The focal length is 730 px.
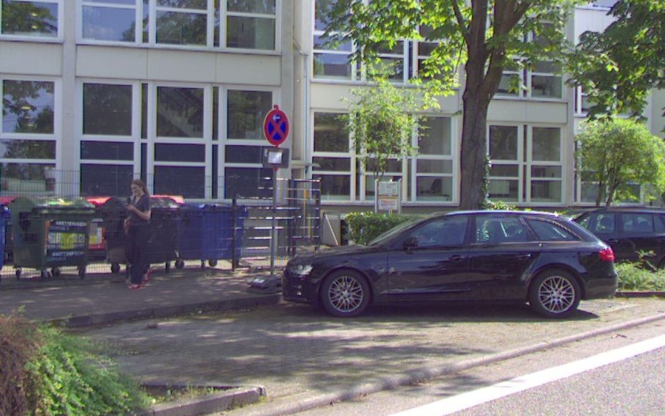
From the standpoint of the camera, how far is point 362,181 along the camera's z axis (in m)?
23.8

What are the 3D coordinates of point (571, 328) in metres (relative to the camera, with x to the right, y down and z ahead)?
(2.78, 1.37, 9.33)

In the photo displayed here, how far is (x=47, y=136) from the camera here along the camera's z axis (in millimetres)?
16575

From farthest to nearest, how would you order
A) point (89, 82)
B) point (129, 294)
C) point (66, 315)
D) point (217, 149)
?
point (217, 149) → point (89, 82) → point (129, 294) → point (66, 315)

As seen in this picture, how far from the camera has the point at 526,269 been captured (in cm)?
1039

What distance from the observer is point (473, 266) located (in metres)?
10.3

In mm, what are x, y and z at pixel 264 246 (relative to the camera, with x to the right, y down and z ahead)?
(-1766, 970, 18893)

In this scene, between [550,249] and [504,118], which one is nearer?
[550,249]

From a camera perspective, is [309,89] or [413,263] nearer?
[413,263]

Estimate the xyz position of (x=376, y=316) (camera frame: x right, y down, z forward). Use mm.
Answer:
(570, 1407, 10159)

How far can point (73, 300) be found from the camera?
1035 cm

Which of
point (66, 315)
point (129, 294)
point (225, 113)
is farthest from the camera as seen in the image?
point (225, 113)

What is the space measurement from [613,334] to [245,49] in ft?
38.4

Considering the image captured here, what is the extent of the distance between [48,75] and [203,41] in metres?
4.73

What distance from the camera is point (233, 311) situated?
1079cm

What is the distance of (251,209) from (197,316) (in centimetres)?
842

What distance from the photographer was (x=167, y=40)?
773 inches

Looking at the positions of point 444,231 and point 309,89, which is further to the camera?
point 309,89

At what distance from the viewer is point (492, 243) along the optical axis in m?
10.5

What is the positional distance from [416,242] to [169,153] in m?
8.15

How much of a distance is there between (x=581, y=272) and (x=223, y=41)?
10751mm

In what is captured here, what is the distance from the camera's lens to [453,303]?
1041 centimetres

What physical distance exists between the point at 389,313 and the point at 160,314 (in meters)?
3.20
